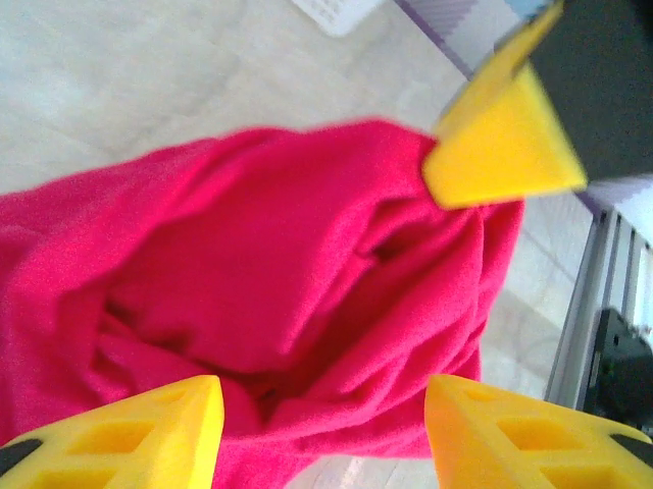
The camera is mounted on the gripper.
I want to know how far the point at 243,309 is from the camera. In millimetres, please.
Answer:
130
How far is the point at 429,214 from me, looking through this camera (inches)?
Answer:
4.9
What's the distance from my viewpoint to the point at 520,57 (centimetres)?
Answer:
11.1
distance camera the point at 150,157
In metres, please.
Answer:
0.244
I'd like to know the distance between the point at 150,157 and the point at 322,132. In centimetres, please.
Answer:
16.0
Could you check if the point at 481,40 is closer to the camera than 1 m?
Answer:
yes
